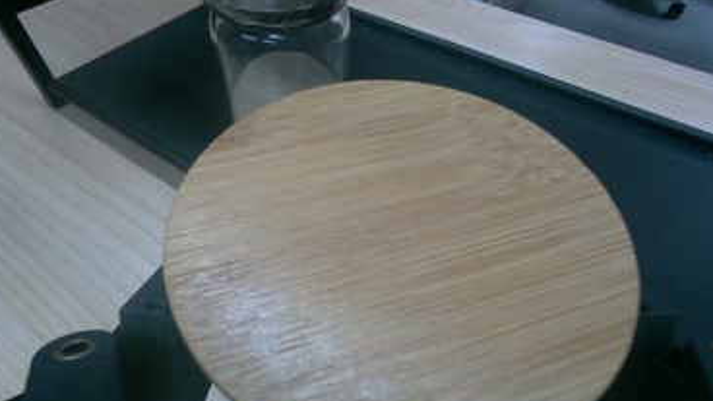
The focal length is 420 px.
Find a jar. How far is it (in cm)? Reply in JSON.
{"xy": [279, 35], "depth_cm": 15.4}
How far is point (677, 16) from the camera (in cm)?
149.1
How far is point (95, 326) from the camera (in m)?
0.188
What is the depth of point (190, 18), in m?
0.326
